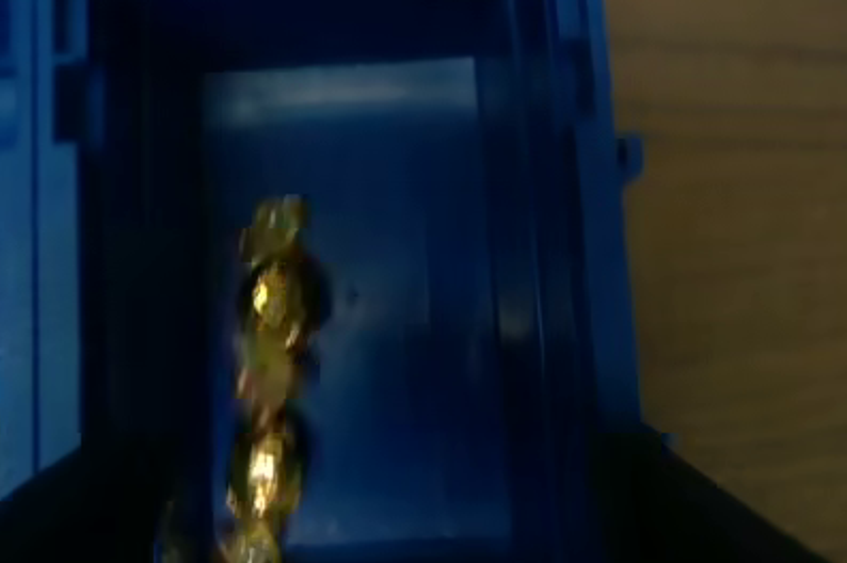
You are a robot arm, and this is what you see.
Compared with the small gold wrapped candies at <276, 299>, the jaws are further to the right in the image.
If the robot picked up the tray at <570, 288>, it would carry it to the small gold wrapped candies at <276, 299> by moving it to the left in the frame.
